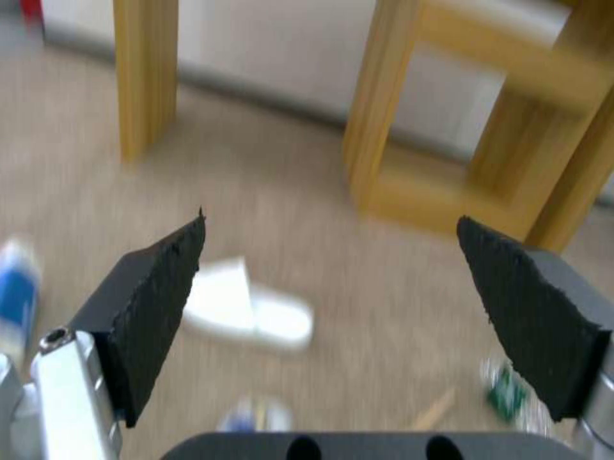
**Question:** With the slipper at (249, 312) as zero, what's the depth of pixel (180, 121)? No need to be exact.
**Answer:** It's 51 cm deeper.

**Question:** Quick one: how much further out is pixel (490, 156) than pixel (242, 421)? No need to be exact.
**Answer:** Looks like 73 cm.

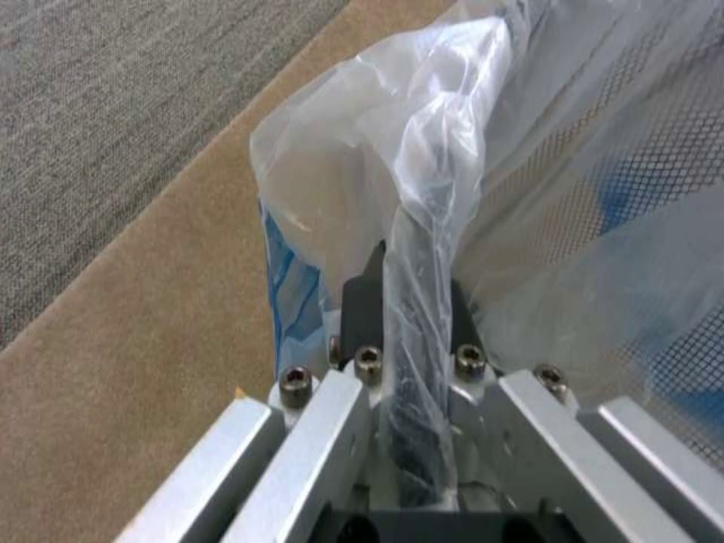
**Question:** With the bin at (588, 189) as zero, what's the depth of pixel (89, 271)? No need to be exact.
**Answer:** It's 19 cm deeper.

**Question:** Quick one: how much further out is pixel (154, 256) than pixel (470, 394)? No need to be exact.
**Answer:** Looks like 33 cm.

